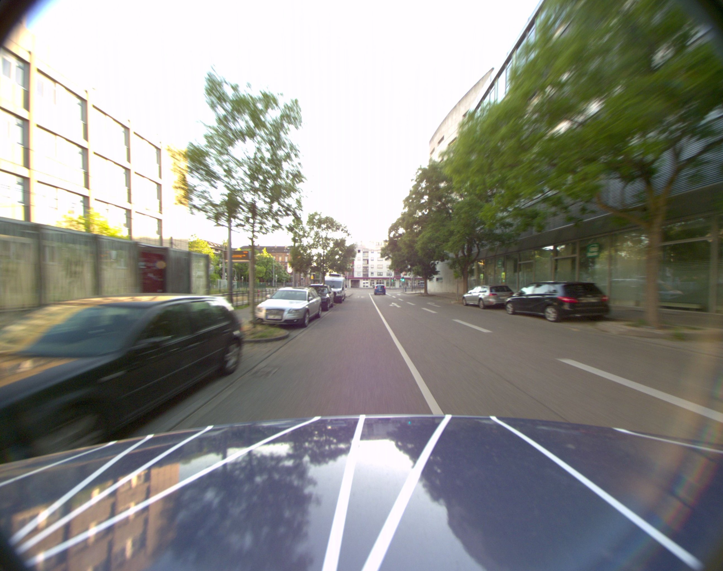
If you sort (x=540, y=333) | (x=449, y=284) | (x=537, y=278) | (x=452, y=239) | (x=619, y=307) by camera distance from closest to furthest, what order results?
1. (x=540, y=333)
2. (x=619, y=307)
3. (x=452, y=239)
4. (x=537, y=278)
5. (x=449, y=284)

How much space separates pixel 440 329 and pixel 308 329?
4942mm

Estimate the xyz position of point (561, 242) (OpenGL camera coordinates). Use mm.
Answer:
(11854, 2742, -15135)

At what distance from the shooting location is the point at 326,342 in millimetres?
7559

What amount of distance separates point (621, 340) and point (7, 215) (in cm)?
3676

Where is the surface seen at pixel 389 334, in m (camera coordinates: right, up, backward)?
(0.89, -1.56, -8.55)

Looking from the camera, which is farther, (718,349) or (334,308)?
(334,308)

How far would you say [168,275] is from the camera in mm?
9482

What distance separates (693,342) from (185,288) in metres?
15.7

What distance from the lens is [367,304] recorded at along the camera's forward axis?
72.3ft

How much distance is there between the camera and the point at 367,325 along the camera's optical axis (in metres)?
10.5

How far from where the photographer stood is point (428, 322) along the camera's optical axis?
1099 cm

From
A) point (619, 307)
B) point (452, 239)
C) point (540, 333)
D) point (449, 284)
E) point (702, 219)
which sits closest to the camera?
point (540, 333)

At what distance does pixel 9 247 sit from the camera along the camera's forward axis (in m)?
5.16

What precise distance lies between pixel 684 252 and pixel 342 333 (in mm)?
16921

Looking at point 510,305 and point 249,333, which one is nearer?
point 249,333

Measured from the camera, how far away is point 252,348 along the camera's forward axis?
6588mm

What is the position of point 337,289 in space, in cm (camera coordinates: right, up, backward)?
(-225, -7, -2260)

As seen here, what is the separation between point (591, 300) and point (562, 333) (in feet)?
6.66

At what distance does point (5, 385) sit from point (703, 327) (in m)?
14.7

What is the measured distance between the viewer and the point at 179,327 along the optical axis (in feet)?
11.2

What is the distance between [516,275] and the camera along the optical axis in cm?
2286
